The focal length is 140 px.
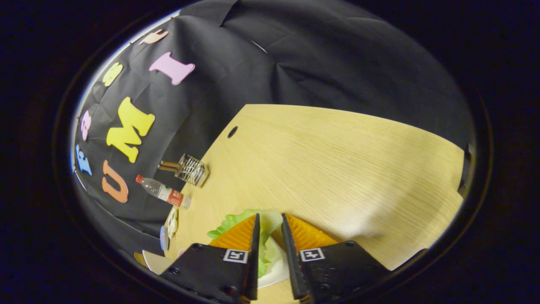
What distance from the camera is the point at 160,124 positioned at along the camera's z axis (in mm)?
537

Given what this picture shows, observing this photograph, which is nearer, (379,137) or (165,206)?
(379,137)

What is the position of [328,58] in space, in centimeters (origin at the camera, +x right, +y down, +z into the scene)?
(23.3, -46.5, 39.6)

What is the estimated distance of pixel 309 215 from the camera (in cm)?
13.2

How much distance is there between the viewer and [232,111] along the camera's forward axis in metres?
0.721

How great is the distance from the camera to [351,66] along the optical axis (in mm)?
366

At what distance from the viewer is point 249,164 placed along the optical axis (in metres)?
0.283

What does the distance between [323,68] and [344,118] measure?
510 mm

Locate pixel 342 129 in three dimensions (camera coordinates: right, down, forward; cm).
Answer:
(9.7, -4.0, 17.4)

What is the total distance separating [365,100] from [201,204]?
2.670ft

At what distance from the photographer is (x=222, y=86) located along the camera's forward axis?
634 millimetres

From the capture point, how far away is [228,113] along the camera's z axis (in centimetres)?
71.6

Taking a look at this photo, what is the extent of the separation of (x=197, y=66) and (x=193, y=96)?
213mm

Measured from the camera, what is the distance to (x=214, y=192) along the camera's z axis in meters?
0.317

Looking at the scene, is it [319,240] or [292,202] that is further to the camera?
[292,202]

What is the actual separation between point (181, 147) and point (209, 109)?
29.9cm
